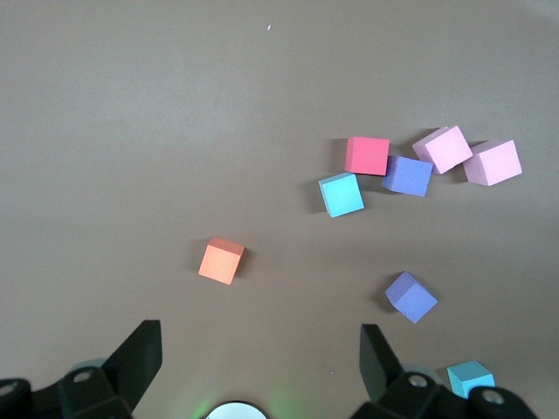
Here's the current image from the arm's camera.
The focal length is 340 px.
Camera distance of the stray blue block at (470, 379)? around 65.1 cm
Between pixel (118, 282) and pixel (104, 17), what's closest to the camera? pixel (104, 17)
Camera-wise, pixel (80, 200) or pixel (153, 362), which is closer? pixel (153, 362)
Is pixel (115, 35) more than 35 cm from where the picture was taken? (yes/no) yes
